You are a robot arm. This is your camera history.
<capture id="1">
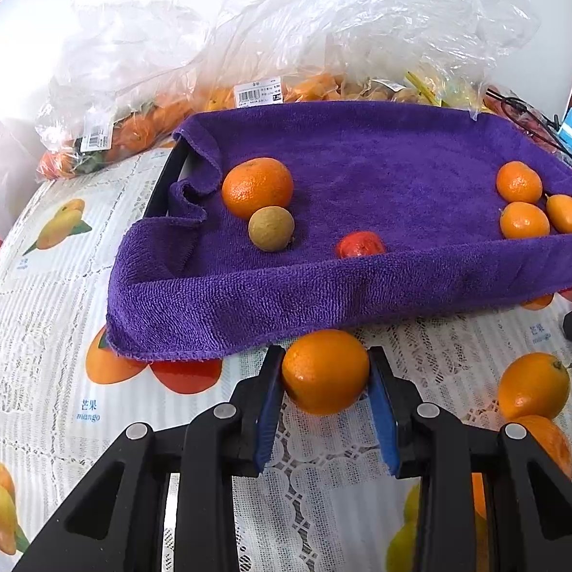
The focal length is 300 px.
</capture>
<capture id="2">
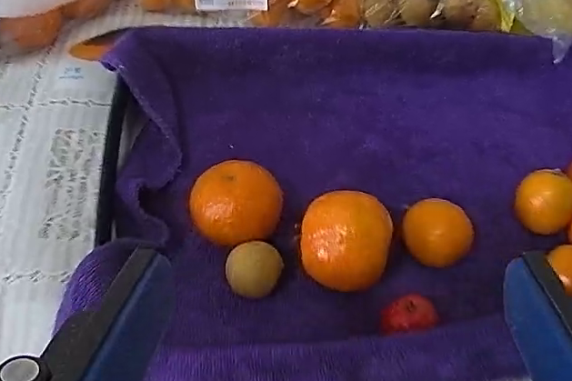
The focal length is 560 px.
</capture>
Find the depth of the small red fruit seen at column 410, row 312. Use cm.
roughly 22.3 centimetres
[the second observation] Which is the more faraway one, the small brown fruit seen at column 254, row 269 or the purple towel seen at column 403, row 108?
the purple towel
